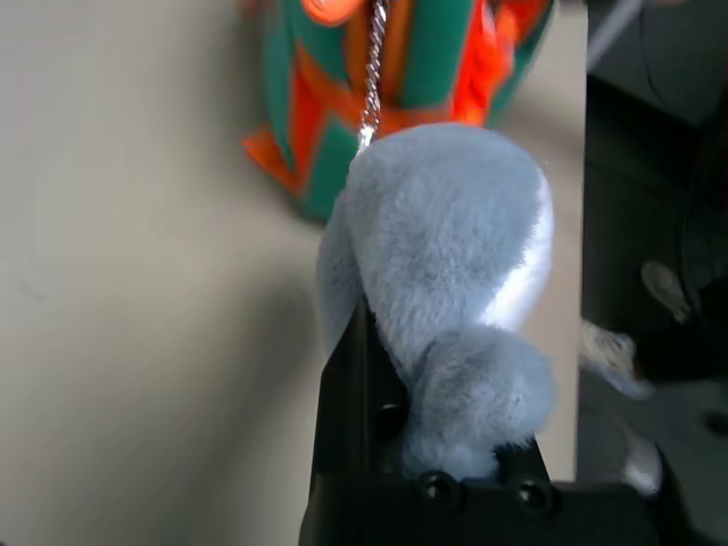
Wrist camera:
Do you think point <390, 370> or point <256, 147> is closer to the camera?
Answer: Point <390, 370>, I think.
Depth of point <386, 519> from the viewer? In m, please.
Answer: 0.057 m from the camera.
Quick check: how far is point <481, 234> from point <415, 367>? In m, please.
Answer: About 0.031 m, straight-line.
Need depth of point <585, 527> from the camera. In m, please.
Answer: Roughly 0.057 m.
What's the depth of point <481, 234> in this frame? In m, please.
Answer: 0.095 m or so.
Report the depth value at point <415, 367>. In m, please.
Answer: Point <415, 367> sits about 0.088 m away.
Point <397, 284> — depth? In m, please.
Answer: Close to 0.095 m.
Tell me how far it is between point <390, 370> and point <585, 527>. In m, please.
Answer: Close to 0.043 m.
